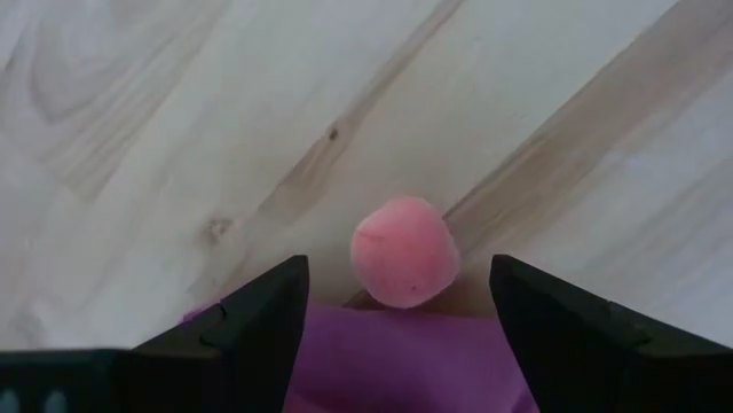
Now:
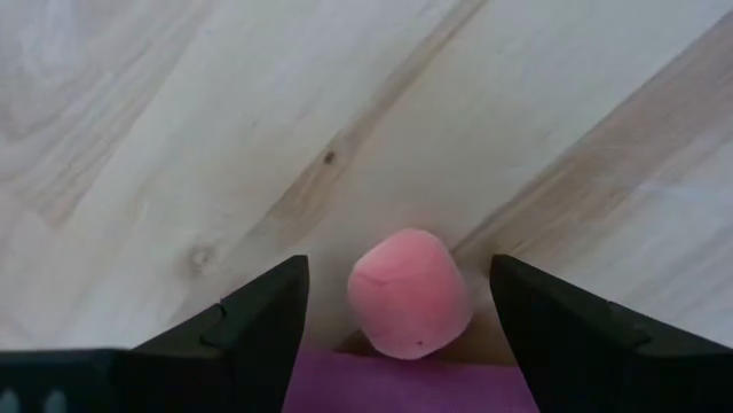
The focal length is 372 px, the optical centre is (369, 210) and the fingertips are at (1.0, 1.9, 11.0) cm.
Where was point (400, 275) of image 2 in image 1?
[398, 236]
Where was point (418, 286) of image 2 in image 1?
[414, 247]
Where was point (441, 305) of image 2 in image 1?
[432, 258]
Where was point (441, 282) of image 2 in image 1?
[434, 243]
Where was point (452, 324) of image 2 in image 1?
[443, 277]
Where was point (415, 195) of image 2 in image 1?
[409, 167]
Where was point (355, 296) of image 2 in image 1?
[357, 254]
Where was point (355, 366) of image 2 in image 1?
[359, 321]
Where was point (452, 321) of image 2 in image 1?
[442, 275]
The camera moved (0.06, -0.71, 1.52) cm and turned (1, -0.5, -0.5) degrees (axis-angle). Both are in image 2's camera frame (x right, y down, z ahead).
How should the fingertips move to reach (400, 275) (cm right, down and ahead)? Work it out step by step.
Same point in image 1: (398, 236)
Lens distortion: small
With the camera's turn undone = (398, 236) rotated by (-1, 0.5, 0.5) degrees = (401, 243)
Parallax in y = 243 - 275 = -32 px
Pixels from centre = 243 - 210 = 33 px
Depth = (focal length * move down - pixels from centre * move ahead) / parallax = (372 * (-0.71) - 33 * 1.52) / (-32) = (-264.12 - 50.16) / (-32) = -314.28 / (-32) = 9.8 cm
Right of the camera = (x - centre x) * depth / focal length = (400 - 369) * 9.8 / 372 = 0.8 cm
Down from the camera = (y - centre y) * depth / focal length = (275 - 210) * 9.8 / 372 = 1.7 cm
Offset = (right, down, depth) - fingertips = (0.8, 1.7, 9.8) - (1.0, 1.9, 11.0) = (-0.2, -0.2, -1.2) cm
Between the fingers? yes
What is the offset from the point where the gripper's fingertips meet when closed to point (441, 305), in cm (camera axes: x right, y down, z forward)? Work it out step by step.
Same point in image 1: (432, 258)
Lens distortion: small
With the camera's turn undone = (432, 258) rotated by (-1, 0.5, 0.5) degrees = (435, 265)
Parallax in y = 265 - 305 = -40 px
Pixels from centre = 265 - 210 = 55 px
Depth = (focal length * move down - pixels from centre * move ahead) / parallax = (372 * (-0.71) - 55 * 1.52) / (-40) = (-264.12 - 83.6) / (-40) = -347.72 / (-40) = 8.7 cm
Right of the camera = (x - centre x) * depth / focal length = (441 - 369) * 8.7 / 372 = 1.7 cm
Down from the camera = (y - centre y) * depth / focal length = (305 - 210) * 8.7 / 372 = 2.2 cm
Offset = (right, down, depth) - fingertips = (1.7, 2.2, 8.7) - (1.0, 1.9, 11.0) = (0.7, 0.3, -2.3) cm
Between the fingers? yes
